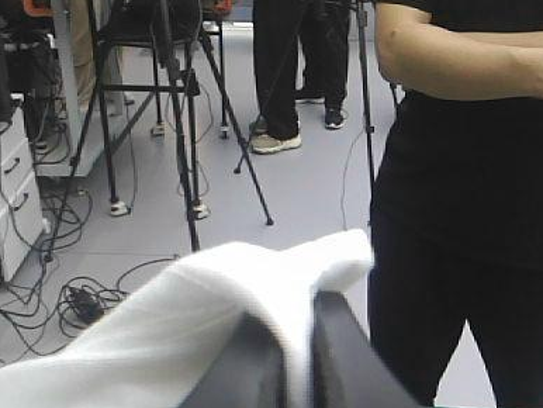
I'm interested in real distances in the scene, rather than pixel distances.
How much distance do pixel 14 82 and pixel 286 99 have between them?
1298 millimetres

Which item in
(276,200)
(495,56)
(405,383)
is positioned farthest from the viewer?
(276,200)

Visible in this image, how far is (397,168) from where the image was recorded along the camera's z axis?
3.729 ft

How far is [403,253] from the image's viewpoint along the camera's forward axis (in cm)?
120.6

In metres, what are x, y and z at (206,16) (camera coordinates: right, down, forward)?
(-0.273, -0.783, 2.862)

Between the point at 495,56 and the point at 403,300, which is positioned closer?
the point at 495,56

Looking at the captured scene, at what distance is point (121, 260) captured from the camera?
9.133ft

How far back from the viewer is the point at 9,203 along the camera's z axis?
8.264 ft

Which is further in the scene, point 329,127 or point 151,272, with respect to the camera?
point 329,127

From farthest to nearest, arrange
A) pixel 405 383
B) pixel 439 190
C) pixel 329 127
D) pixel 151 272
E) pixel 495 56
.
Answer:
pixel 329 127, pixel 151 272, pixel 405 383, pixel 439 190, pixel 495 56

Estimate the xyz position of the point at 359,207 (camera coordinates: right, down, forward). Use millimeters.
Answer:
(410, 16, 3231)

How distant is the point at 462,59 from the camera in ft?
2.944

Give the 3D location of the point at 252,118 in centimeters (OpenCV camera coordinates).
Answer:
(-10.7, -47.8, 387.8)

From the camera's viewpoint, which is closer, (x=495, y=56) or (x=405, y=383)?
(x=495, y=56)

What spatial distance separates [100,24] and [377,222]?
2046 mm

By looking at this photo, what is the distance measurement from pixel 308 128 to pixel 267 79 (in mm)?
801

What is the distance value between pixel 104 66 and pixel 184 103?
0.386m

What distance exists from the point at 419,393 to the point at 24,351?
143.5cm

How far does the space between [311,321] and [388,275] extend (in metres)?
1.170

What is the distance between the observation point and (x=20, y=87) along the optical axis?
3021 mm

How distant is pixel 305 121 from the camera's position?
4.211m

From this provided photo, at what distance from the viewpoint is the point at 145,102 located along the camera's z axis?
142.34 inches

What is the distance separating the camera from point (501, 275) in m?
1.114
